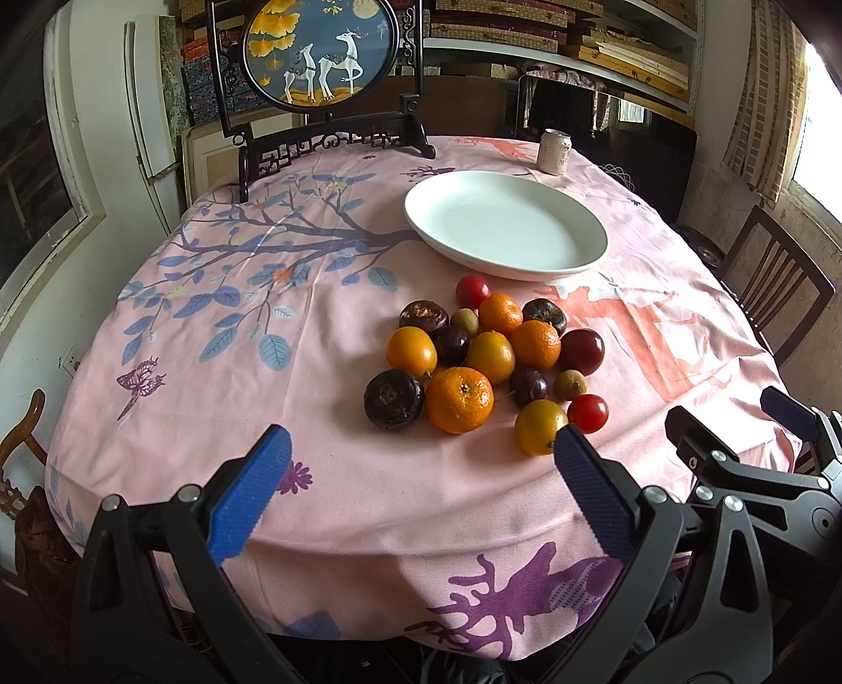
Prompt: Answer up or down. In the frame, which way is the white plate at pixel 498,224 from the dark purple round fruit at pixel 393,395?
Response: Up

Prompt: Is the width of the dark purple round fruit at pixel 393,395 too great for fingers that open to 2cm? True or false?
Response: True

